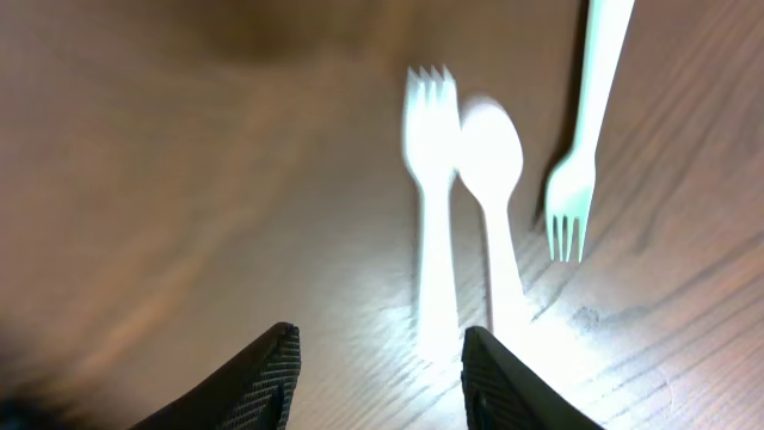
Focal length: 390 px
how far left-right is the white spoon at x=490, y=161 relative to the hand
right by 58 millimetres
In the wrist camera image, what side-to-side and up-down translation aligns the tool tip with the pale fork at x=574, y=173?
right by 102 millimetres, up by 6 millimetres
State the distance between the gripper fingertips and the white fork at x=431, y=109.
around 139 millimetres
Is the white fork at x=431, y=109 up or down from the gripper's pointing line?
up
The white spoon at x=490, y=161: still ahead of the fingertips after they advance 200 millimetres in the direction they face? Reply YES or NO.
NO
